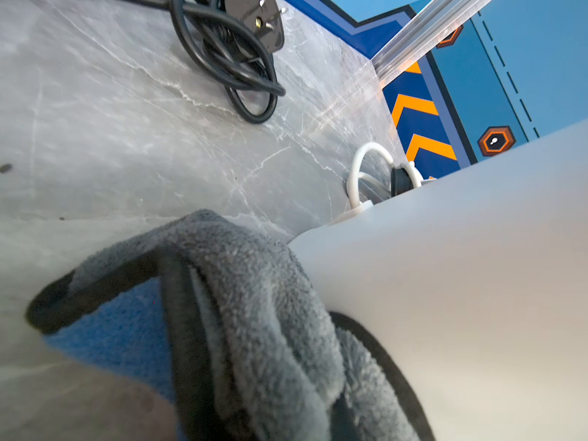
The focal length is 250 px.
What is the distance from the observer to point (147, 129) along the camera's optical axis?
144 millimetres

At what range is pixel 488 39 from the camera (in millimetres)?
371

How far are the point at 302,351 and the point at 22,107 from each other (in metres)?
0.15

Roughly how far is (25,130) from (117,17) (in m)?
0.09

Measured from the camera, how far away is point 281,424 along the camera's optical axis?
5.3 cm

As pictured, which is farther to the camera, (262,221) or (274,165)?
(274,165)

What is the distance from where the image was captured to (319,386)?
61 millimetres

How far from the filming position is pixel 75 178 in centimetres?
11.8

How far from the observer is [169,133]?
15.1 centimetres

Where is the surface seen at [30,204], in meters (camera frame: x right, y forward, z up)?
(-0.107, 0.107, 0.006)

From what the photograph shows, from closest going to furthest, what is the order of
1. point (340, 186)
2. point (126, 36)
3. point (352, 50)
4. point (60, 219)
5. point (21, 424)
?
point (21, 424) < point (60, 219) < point (126, 36) < point (340, 186) < point (352, 50)

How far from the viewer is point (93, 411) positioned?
0.331 ft

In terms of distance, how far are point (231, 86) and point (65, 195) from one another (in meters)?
0.11

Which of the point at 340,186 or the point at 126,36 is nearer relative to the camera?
the point at 126,36

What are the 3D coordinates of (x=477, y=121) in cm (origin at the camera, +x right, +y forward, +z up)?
(30.3, 38.8, 15.3)

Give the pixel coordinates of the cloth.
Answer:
[258, 305]

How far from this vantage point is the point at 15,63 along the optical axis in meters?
0.12

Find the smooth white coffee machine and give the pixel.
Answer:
(514, 268)

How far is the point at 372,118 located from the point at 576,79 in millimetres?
269
